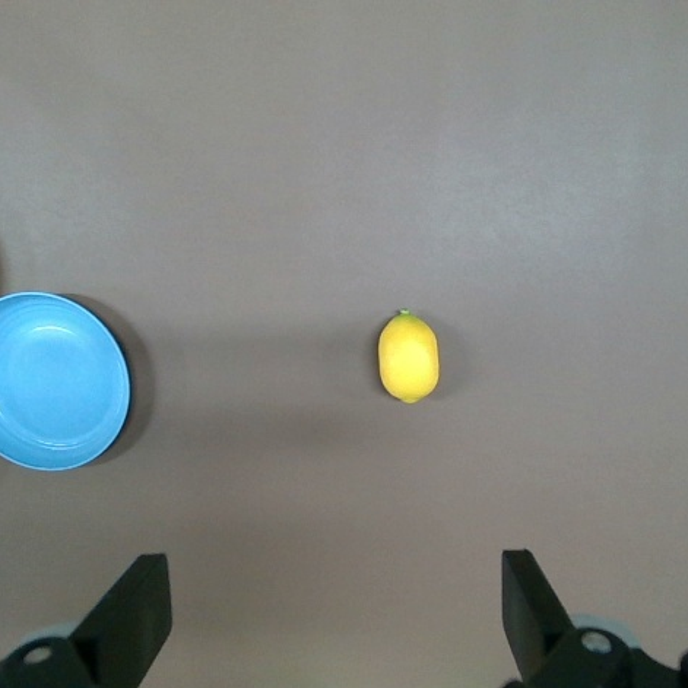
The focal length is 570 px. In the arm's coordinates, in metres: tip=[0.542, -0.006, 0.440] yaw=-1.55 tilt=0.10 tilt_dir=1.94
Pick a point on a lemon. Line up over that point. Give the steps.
Lemon: pixel (408, 351)
Going straight down, the gripper lands at: (395, 354)
Error right in the picture ≈ 0.012 m
Error up in the picture ≈ 0.004 m
Picture right, in the arm's axes = (cos(yaw), sin(yaw)) = (cos(-1.55), sin(-1.55)) = (0.021, -1.000)
Picture up, in the arm's axes = (-sin(yaw), cos(yaw)) = (1.000, 0.021)
Move = error right × picture right + error up × picture up = 0.012 × (0.021, -1.000) + 0.004 × (1.000, 0.021) = (0.004, -0.012) m
New position = tip + move = (0.542, -0.006) + (0.004, -0.012) = (0.546, -0.018) m
Length of the move = √(0.004² + (-0.012)²) = 0.013 m
Lined up before moving (within 0.02 m)? 0.013 < 0.02, so yes
